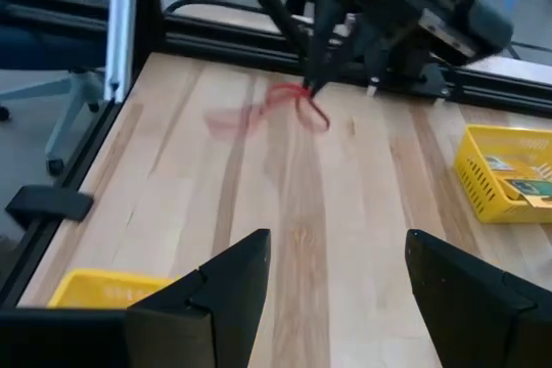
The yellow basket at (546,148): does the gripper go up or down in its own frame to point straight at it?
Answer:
down
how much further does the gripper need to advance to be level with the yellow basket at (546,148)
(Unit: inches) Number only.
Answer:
12.5
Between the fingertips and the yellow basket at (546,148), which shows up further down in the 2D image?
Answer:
the fingertips
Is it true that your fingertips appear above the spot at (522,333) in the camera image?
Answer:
yes
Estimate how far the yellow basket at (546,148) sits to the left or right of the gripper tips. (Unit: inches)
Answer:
right by 11.7
